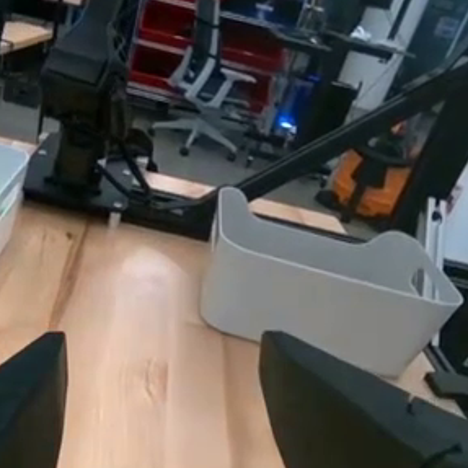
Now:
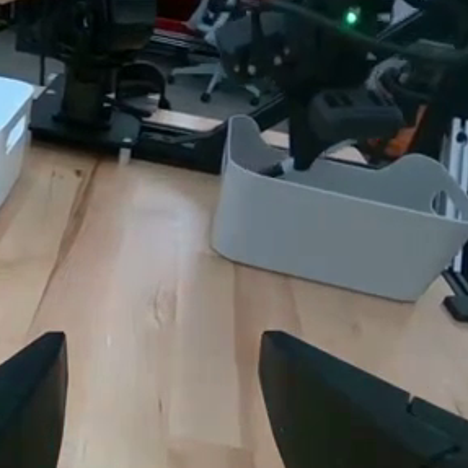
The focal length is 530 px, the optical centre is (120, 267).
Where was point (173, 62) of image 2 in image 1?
[154, 117]
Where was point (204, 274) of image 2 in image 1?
[194, 346]
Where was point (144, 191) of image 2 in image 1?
[133, 256]
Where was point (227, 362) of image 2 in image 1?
[218, 440]
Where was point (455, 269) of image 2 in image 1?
[434, 344]
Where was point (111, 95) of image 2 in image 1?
[102, 161]
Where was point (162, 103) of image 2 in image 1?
[150, 166]
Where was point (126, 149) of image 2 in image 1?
[116, 213]
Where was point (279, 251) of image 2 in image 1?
[267, 324]
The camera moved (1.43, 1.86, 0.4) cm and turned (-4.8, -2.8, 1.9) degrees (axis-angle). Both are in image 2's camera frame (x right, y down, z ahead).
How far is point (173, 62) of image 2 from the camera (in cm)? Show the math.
Same point in image 1: (154, 117)
Lens distortion: small
Corrected for the turn = (154, 117) rotated by (4.8, 2.8, -1.9) degrees = (176, 65)
Parallax in x = 176 - 173 = 3 px, too small to triangulate
Depth by eye ≈ 380.0 cm
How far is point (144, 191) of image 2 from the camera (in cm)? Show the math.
Same point in image 1: (133, 256)
Lens distortion: small
Corrected for the turn = (133, 256) rotated by (4.8, 2.8, -1.9) degrees = (158, 210)
Parallax in y = 210 - 191 = 19 px
Pixels from centre = 210 - 267 = -57 px
Depth = (focal length * move down - pixels from centre * move ahead) / parallax = (530 * 1.86 - (-57) * 0.4) / 19 = (985.8 - (-22.8)) / 19 = 1008.6 / 19 = 53.1 cm
